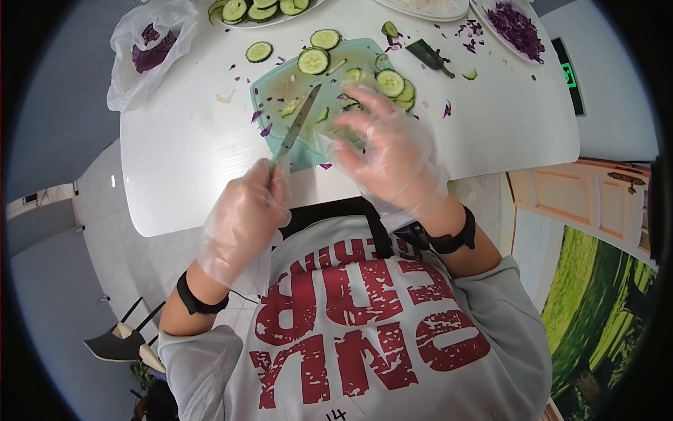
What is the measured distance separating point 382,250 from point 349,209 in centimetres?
9.9

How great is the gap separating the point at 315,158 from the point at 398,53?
18.6cm

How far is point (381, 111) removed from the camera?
0.200 m

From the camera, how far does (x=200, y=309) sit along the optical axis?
20.4 centimetres

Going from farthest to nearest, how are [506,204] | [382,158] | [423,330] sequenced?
1. [506,204]
2. [382,158]
3. [423,330]

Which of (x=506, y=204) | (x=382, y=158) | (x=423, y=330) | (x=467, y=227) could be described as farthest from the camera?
(x=506, y=204)

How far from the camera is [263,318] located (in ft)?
0.723

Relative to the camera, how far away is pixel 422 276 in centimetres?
21.4

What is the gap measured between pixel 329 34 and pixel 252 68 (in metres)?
0.115

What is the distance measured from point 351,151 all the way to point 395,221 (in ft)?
0.279

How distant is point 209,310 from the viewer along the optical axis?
0.218 meters

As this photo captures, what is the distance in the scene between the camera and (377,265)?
241 millimetres

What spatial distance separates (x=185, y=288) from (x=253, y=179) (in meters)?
0.166

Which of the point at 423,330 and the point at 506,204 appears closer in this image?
the point at 423,330

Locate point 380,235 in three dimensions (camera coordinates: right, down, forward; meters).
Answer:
(0.067, 0.038, 0.317)

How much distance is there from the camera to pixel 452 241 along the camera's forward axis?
224 millimetres

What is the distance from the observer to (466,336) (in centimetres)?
13.8

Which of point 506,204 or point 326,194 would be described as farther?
point 506,204

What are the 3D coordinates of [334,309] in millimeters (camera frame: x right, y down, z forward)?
(-1, 106, 213)

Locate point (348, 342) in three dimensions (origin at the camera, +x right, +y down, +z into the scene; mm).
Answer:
(12, 122, 171)

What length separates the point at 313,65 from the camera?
228mm

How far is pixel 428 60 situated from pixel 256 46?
0.775ft

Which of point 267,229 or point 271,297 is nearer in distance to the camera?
point 267,229
